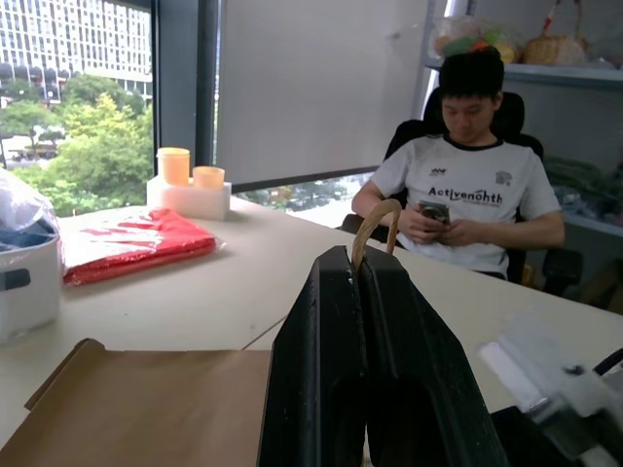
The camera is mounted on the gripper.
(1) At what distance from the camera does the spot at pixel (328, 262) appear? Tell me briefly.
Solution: The camera is separated from the spot at pixel (328, 262) by 8.3 cm.
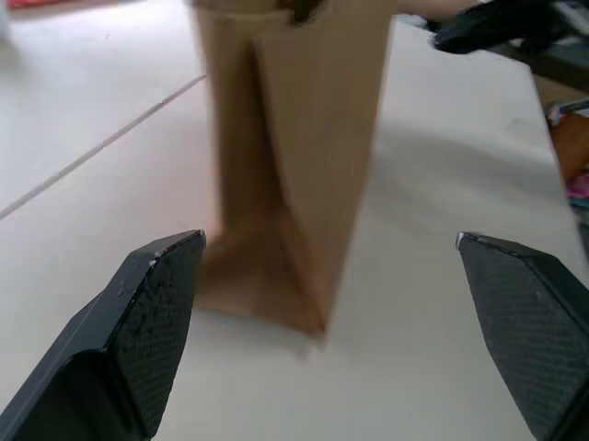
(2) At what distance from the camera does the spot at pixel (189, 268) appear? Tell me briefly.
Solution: The camera is separated from the spot at pixel (189, 268) by 8.8 cm.
